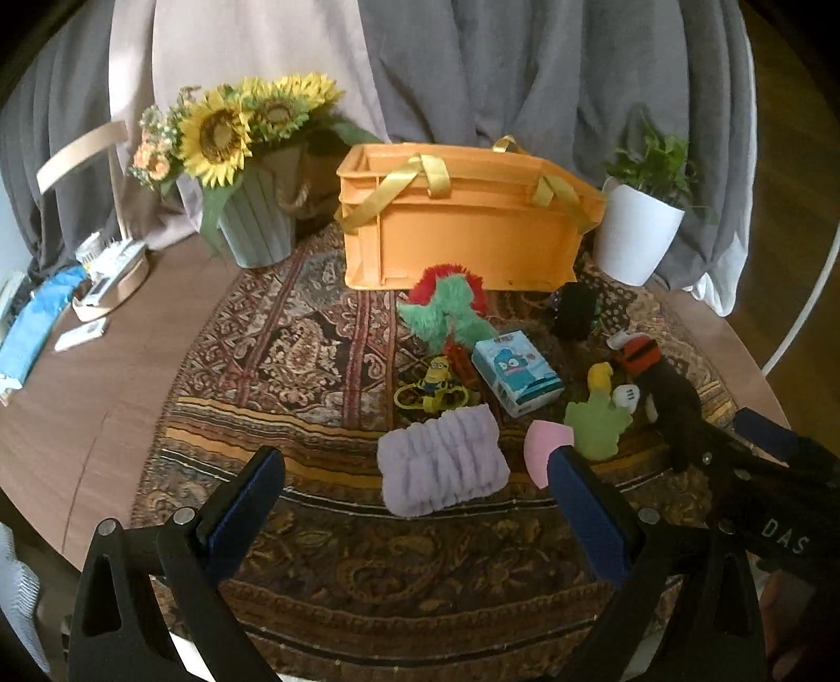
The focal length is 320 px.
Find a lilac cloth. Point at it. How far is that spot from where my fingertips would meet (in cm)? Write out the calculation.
Where the fingertips would meet: pixel (415, 440), depth ≈ 13.1 cm
Lilac cloth: pixel (441, 462), depth ≈ 18.5 cm
Forward = object depth - fingertip depth = 18.5 - 13.1 = 5.4 cm
Right of the fingertips ≈ 1.5 cm
Down from the fingertips ≈ 2.9 cm
Straight-line distance = sqrt(forward^2 + right^2 + down^2) = sqrt(5.4^2 + 1.5^2 + 2.9^2) = 6.3 cm
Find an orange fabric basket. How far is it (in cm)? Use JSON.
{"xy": [512, 219], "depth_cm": 30.9}
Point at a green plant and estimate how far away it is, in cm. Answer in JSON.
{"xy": [660, 171], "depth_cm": 30.5}
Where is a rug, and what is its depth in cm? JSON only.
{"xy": [485, 588], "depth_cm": 16.4}
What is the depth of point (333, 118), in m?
0.376
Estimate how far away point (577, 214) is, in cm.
28.4
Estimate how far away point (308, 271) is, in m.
0.396
